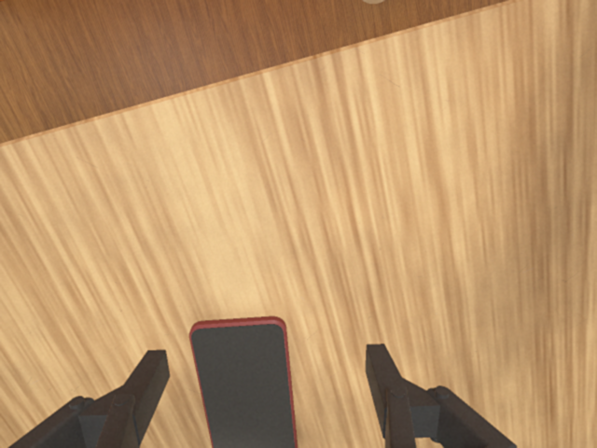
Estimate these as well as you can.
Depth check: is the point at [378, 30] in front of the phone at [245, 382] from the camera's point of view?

No

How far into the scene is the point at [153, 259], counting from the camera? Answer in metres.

The camera sees the point at [153, 259] at a depth of 0.257 m.

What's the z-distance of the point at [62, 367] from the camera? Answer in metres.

The depth of the point at [62, 367] is 0.289 m.

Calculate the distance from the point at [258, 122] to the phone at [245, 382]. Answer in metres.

The 3D distance between the point at [258, 122] and the phone at [245, 382] comes to 0.188 m.

